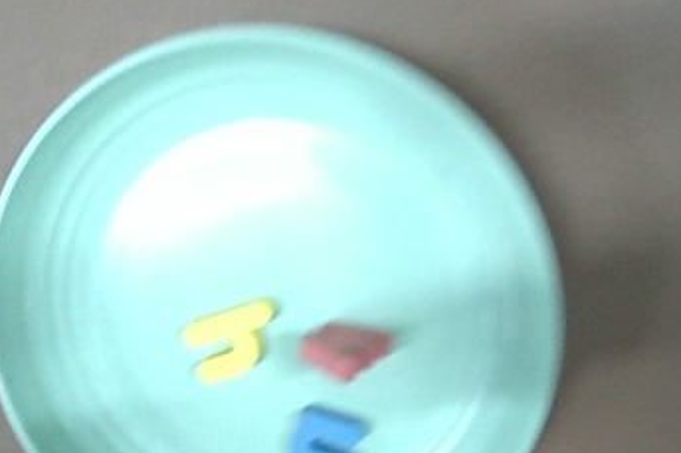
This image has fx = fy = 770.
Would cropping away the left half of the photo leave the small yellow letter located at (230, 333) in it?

no

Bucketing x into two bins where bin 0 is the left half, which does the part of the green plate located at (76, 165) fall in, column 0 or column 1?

column 0

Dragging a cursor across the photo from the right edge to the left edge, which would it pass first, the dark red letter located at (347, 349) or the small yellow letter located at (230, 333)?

the dark red letter

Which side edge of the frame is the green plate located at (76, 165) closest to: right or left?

left

